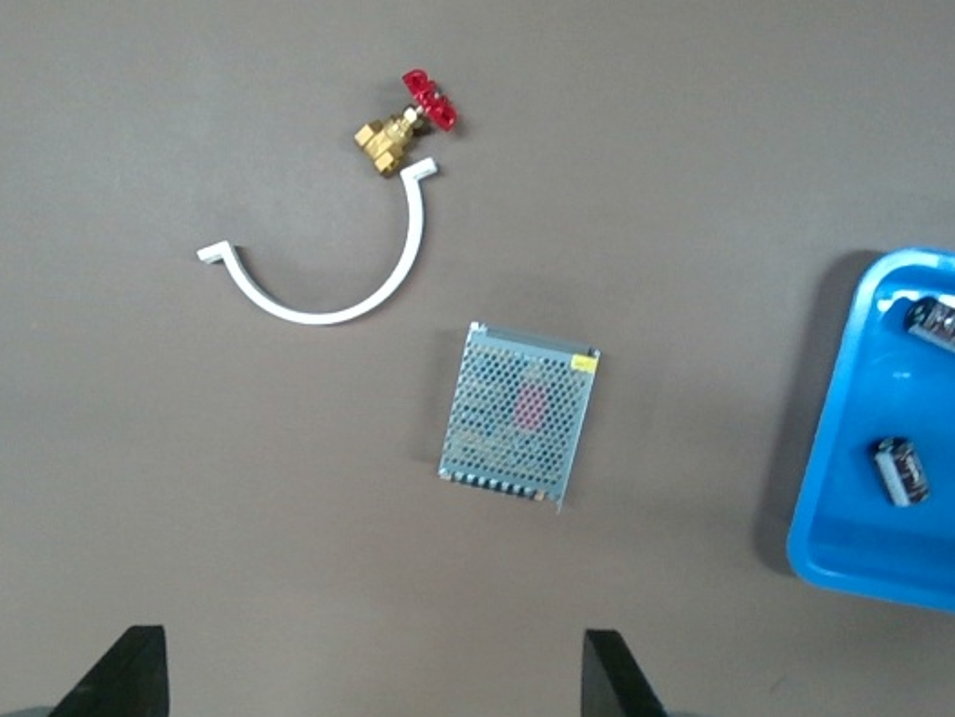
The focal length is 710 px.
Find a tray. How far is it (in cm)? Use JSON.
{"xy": [895, 384], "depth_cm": 54.5}
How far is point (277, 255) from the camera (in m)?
0.572
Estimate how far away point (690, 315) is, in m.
0.552
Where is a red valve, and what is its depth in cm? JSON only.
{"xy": [439, 110], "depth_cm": 50.3}
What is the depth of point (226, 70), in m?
0.551
